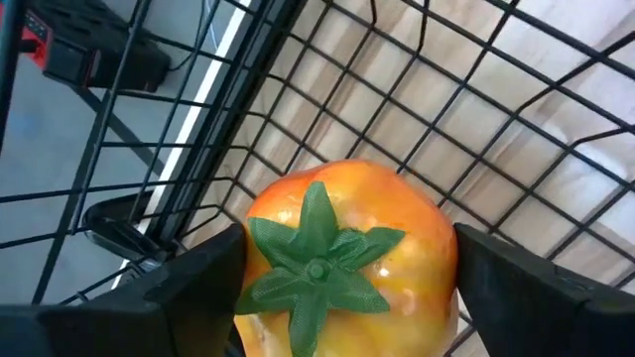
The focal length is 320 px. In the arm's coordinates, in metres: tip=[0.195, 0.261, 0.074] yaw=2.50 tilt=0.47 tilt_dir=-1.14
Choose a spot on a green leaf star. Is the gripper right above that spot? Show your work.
Green leaf star: pixel (348, 248)
Going straight down, the gripper lands at: (350, 237)
Error right in the picture ≈ 0.007 m
Error up in the picture ≈ 0.004 m
Picture right, in the arm's axes = (cos(yaw), sin(yaw)) = (cos(2.50), sin(2.50)) = (-0.801, 0.598)
Picture up, in the arm's axes = (-sin(yaw), cos(yaw)) = (-0.598, -0.801)
Move = error right · picture right + error up · picture up = 0.007 · (-0.801, 0.598) + 0.004 · (-0.598, -0.801) = (-0.008, 0.001) m
Target = tip + move = (0.195, 0.261) + (-0.008, 0.001) = (0.187, 0.262) m
Distance to move = √((-0.008)² + 0.001²) = 0.008 m
Lined up (within 0.02 m)? 0.008 < 0.02, so yes
